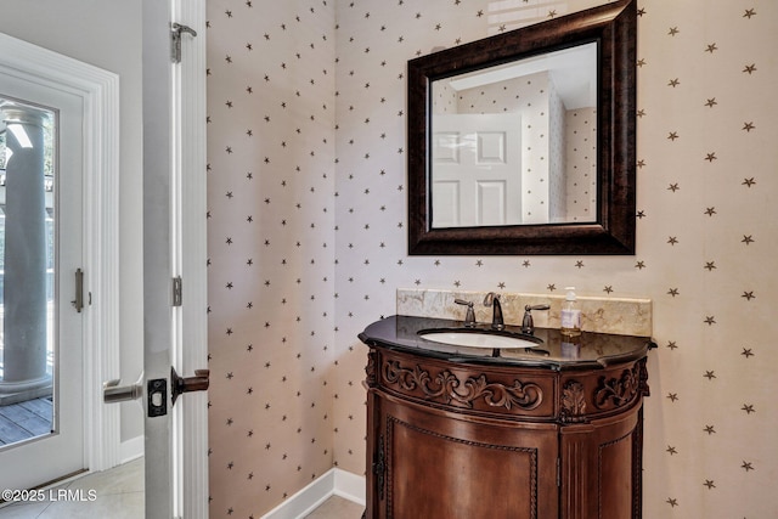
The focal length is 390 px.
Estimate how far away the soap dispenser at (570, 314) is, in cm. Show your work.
Opposite edges: (571, 286), (570, 336)
True size ≈ 16.5 cm
Size in the image = √((571 - 570)² + (336 - 286)²) = 50 px
Depth = focal length · true size / size in the image = 390 · 16.5 / 50 = 128.7 cm
